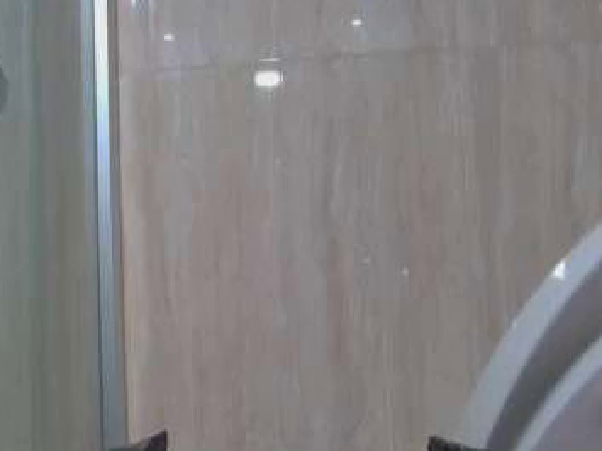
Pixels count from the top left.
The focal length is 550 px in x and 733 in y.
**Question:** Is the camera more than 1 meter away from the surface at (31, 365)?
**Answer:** Nope

